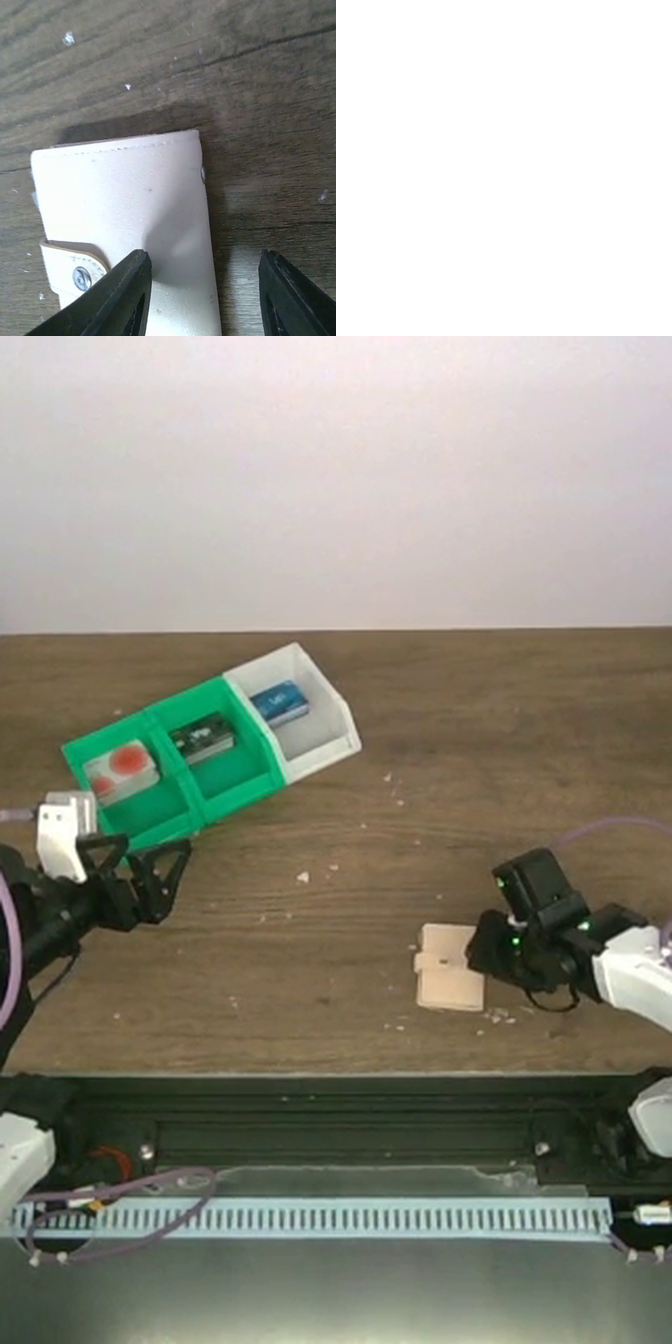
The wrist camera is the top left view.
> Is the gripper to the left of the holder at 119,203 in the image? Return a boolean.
false
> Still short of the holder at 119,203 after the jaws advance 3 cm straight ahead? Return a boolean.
false
